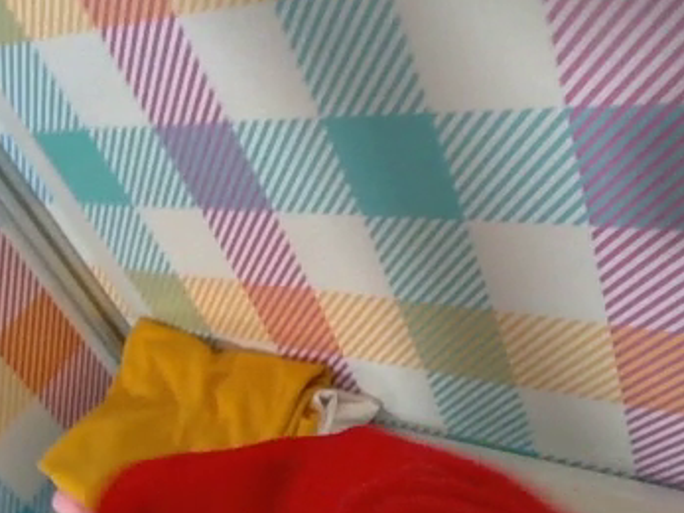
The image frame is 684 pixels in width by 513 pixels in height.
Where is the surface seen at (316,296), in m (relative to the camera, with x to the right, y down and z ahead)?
(-0.023, 0.037, 0.695)

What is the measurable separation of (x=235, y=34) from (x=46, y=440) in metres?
0.58

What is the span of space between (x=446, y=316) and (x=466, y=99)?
209 millimetres

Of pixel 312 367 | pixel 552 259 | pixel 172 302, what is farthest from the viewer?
pixel 172 302

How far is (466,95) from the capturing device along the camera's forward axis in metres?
0.47

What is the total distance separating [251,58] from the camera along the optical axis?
53.3cm

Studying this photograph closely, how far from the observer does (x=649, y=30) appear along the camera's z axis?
0.39 meters

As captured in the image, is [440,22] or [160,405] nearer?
[440,22]

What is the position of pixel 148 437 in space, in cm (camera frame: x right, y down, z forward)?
(-19.4, 18.2, 77.4)

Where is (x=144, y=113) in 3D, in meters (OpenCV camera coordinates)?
(-0.161, -0.116, 0.633)

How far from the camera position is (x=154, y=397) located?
2.693ft

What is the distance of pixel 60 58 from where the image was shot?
0.64 metres

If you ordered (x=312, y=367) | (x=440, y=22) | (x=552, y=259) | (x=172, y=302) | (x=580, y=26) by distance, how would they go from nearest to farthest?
(x=580, y=26) < (x=440, y=22) < (x=552, y=259) < (x=312, y=367) < (x=172, y=302)

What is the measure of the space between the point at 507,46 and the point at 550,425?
1.143 feet

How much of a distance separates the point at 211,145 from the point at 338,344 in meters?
0.23

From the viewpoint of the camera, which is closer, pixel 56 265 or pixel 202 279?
pixel 202 279

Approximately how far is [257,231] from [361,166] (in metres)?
0.15

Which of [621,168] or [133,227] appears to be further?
[133,227]

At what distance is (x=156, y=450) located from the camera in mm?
760

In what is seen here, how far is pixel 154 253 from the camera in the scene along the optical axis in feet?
2.57

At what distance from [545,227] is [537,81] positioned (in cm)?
10.9

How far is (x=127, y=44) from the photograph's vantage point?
23.06 inches

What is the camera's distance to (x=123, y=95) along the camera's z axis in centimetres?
63.0
